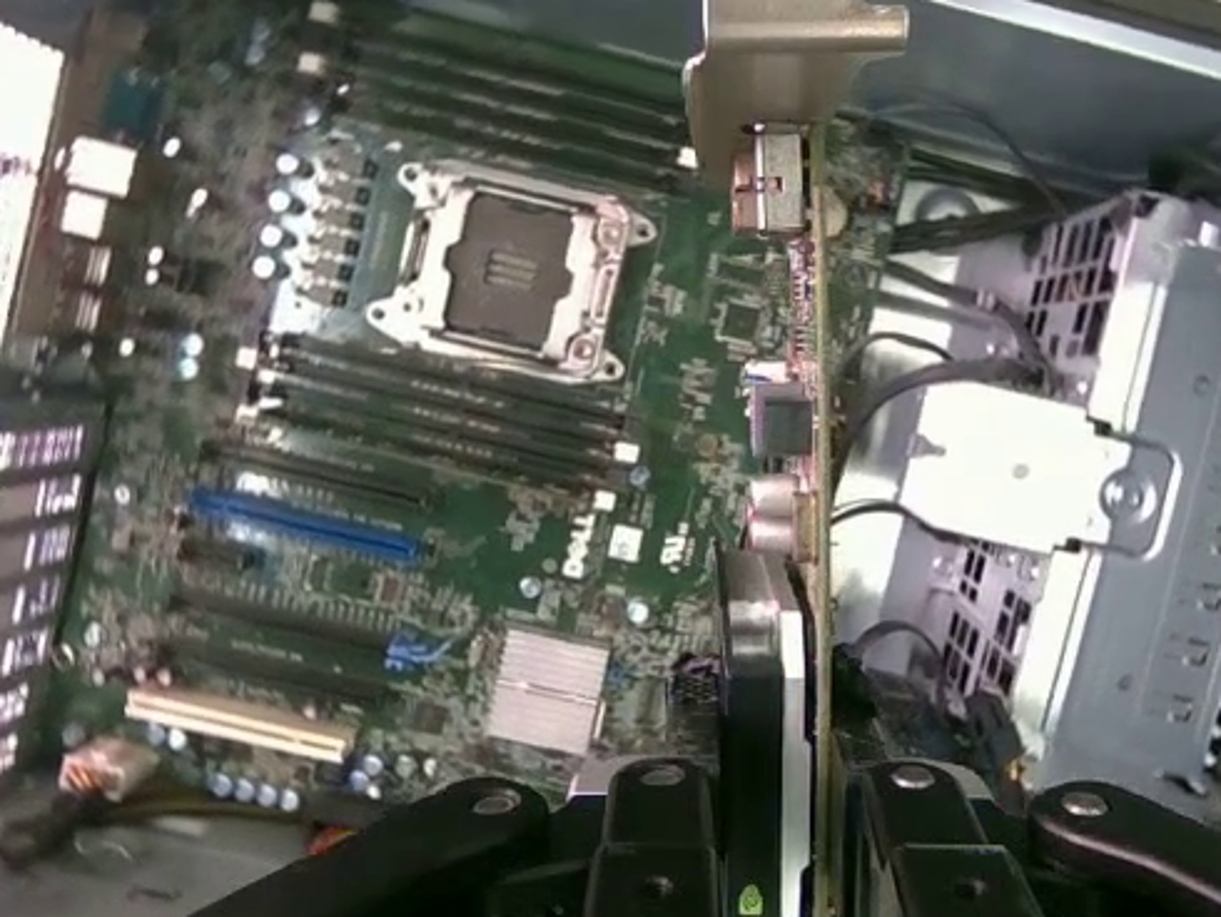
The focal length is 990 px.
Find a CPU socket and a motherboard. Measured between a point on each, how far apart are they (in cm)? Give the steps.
CPU socket: at (512, 257), depth ≈ 38.4 cm
Motherboard: at (439, 345), depth ≈ 38.5 cm
Offset in the image plane ≈ 4.5 cm
Depth offset = 38.5 − 38.4 = 0.1 cm
Distance = √(offset in the image plane² + depth offset²) = √(4.5² + 0.1²) = 4.5 cm
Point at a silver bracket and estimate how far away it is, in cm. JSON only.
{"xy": [788, 36], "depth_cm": 12.3}
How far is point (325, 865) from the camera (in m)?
0.087
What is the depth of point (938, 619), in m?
0.412
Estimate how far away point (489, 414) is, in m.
0.386
